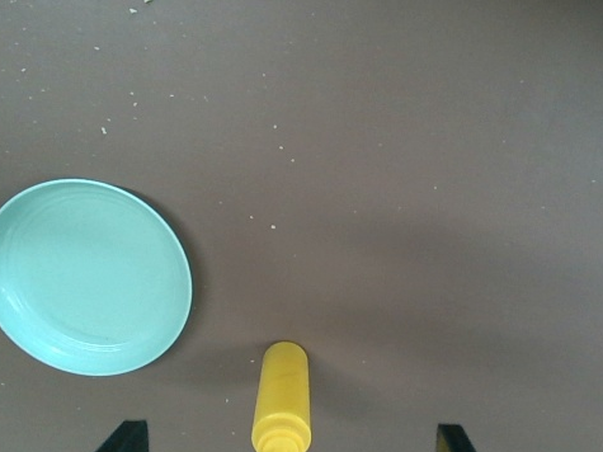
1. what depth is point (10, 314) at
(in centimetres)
Close to 49.1 cm.
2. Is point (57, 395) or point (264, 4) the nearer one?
Point (264, 4) is closest.
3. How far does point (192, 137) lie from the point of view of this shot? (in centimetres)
46.8 cm from the camera.
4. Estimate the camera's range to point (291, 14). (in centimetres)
Its depth is about 44.3 cm.
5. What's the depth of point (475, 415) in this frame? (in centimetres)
Approximately 53.2 cm.
